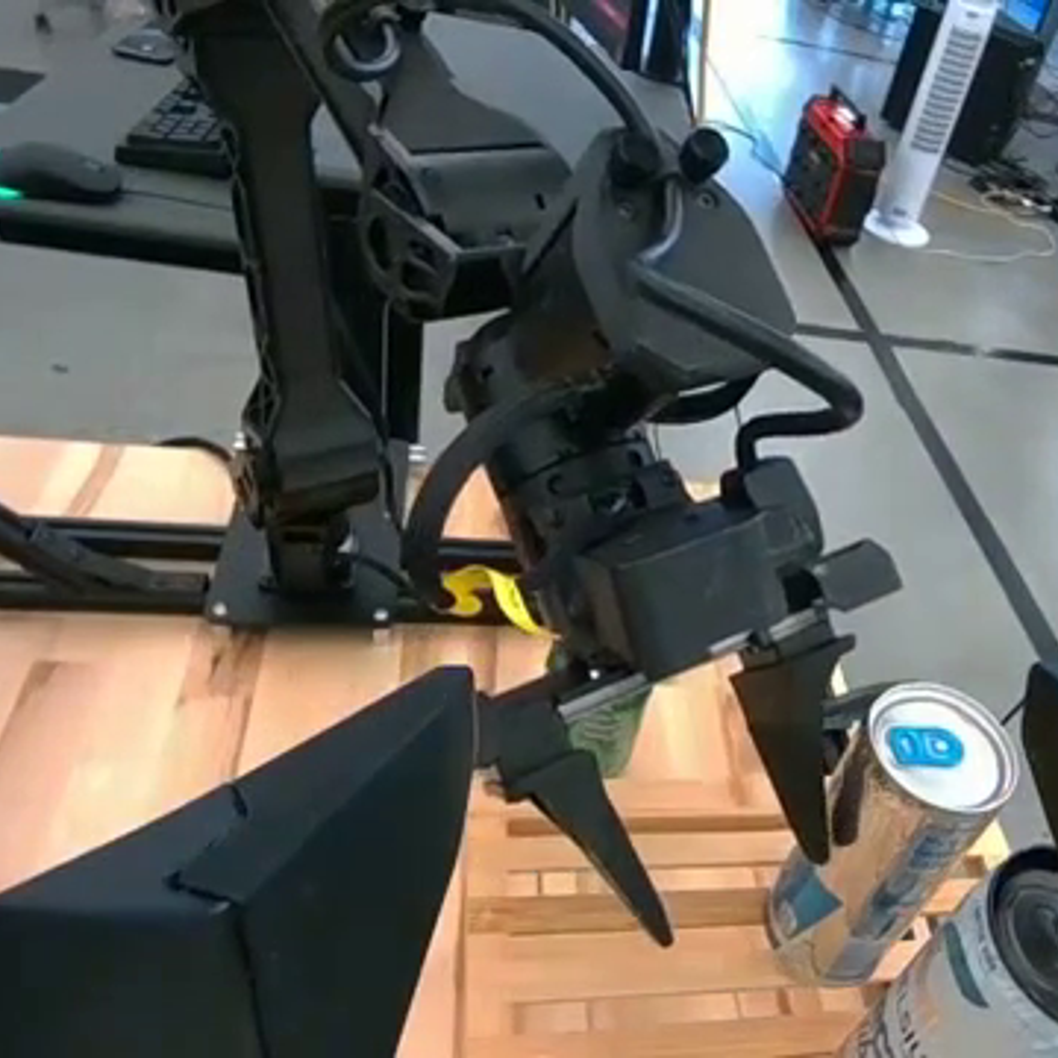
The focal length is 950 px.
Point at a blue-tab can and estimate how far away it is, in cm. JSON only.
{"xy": [915, 794], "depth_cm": 30.4}
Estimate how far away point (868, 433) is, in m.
2.641
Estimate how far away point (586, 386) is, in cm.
27.2
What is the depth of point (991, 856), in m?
0.450
